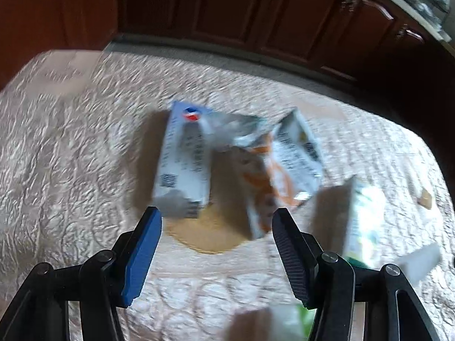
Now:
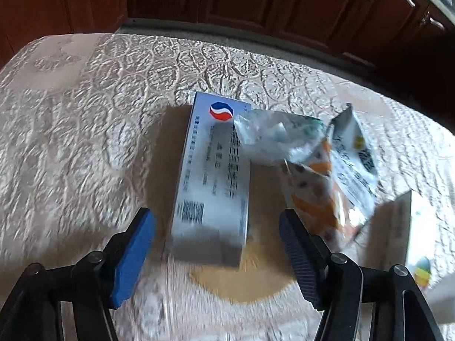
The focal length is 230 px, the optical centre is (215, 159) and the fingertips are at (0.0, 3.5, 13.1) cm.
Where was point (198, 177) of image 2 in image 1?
[173, 158]
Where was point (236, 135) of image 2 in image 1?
[201, 130]
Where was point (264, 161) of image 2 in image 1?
[221, 147]
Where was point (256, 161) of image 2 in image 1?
[216, 148]
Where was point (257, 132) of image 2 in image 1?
[215, 127]
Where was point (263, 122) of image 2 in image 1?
[221, 121]
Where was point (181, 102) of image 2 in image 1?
[163, 108]
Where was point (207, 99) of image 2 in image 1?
[182, 106]
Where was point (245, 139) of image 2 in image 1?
[207, 132]
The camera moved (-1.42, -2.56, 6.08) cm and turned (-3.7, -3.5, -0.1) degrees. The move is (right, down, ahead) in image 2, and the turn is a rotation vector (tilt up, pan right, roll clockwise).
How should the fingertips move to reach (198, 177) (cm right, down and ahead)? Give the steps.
Match in image 1: (173, 158)
Lens distortion: small
Corrected for the turn = (173, 158) rotated by (3.7, 3.5, 0.1) degrees = (187, 143)
Parallax in y = 143 − 177 = -34 px
Pixels from centre = 143 − 159 = -16 px
Depth = (focal length × move down − pixels from centre × move ahead) ÷ parallax = (230 × (-2.56) − (-16) × 6.08) ÷ (-34) = (-588.8 − (-97.28)) ÷ (-34) = -491.52 ÷ (-34) = 14.5 cm
Right of the camera = (x − centre x) × depth ÷ focal length = (198 − 215) × 14.5 ÷ 230 = -1.1 cm
Down from the camera = (y − centre y) × depth ÷ focal length = (177 − 159) × 14.5 ÷ 230 = 1.1 cm
From the fingertips = (right, down, depth) − fingertips = (-1.1, 1.1, 14.5) − (0.0, 3.5, 13.1) = (-1.1, -2.4, 1.4) cm
Would the fingertips close on that exact spot? no
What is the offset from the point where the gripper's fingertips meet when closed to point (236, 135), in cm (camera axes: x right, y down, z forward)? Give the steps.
Match in image 1: (201, 130)
Lens distortion: small
Corrected for the turn = (201, 130) rotated by (3.7, 3.5, 0.1) degrees = (215, 115)
Parallax in x = 215 − 236 = -21 px
Pixels from centre = 215 − 215 = 0 px
Depth = (focal length × move right − pixels from centre × move ahead) ÷ parallax = (230 × (-1.42) − 0 × 6.08) ÷ (-21) = (-326.6 − 0) ÷ (-21) = -326.6 ÷ (-21) = 15.6 cm
Right of the camera = (x − centre x) × depth ÷ focal length = (236 − 215) × 15.6 ÷ 230 = 1.4 cm
Down from the camera = (y − centre y) × depth ÷ focal length = (135 − 159) × 15.6 ÷ 230 = -1.6 cm
From the fingertips = (right, down, depth) − fingertips = (1.4, -1.6, 15.6) − (0.0, 3.5, 13.1) = (1.4, -5.1, 2.5) cm
Would the fingertips close on that exact spot? no
